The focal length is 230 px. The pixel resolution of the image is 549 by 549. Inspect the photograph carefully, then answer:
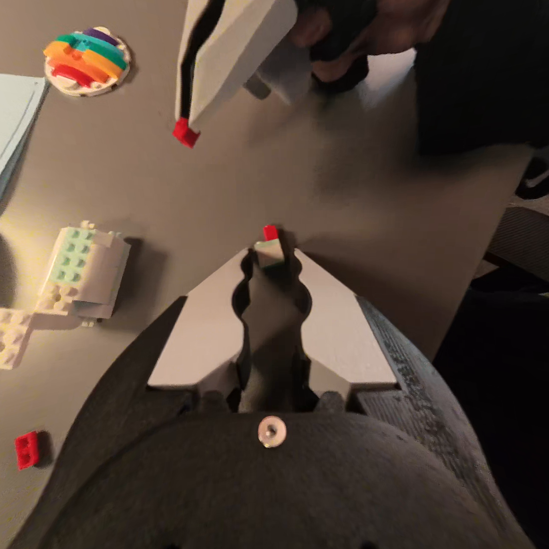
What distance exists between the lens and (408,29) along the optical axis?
5.67 inches

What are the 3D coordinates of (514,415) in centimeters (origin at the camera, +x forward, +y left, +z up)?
(14.0, -14.6, -8.6)

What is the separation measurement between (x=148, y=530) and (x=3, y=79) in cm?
30.9

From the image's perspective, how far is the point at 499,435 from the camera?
14.1 cm

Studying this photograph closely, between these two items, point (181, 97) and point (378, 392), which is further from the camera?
point (181, 97)

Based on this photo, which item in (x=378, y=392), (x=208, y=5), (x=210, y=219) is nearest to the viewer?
(x=378, y=392)

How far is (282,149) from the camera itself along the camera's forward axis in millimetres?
173

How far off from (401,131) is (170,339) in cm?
21.3

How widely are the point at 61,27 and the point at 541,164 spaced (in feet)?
2.95

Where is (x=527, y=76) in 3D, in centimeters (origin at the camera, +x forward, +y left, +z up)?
(14.2, -15.6, 12.2)

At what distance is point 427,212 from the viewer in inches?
6.44

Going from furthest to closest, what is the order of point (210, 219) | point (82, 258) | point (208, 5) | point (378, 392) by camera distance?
1. point (210, 219)
2. point (82, 258)
3. point (208, 5)
4. point (378, 392)

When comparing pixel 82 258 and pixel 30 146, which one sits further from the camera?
pixel 30 146

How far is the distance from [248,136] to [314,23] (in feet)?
0.26

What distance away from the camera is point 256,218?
16.1 cm

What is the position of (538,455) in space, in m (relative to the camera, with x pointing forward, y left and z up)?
(0.123, -0.141, -0.097)

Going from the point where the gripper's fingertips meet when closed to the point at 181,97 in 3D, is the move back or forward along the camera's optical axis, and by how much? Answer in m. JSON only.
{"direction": "back", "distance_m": 0.041}

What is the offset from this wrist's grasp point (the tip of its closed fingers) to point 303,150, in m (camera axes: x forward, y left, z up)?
(0.021, -0.021, 0.078)

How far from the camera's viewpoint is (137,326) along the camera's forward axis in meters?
0.14

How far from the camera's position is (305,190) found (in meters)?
0.17

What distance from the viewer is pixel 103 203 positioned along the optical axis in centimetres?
16.1

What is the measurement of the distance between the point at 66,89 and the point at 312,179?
200 millimetres

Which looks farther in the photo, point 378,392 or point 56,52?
point 56,52

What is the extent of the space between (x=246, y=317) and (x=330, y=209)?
0.09 metres

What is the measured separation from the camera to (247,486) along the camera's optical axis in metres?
0.04

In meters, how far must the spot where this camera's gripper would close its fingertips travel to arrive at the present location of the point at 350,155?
0.10

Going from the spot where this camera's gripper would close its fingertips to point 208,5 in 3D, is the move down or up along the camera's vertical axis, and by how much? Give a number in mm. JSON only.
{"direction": "up", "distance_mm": 104}
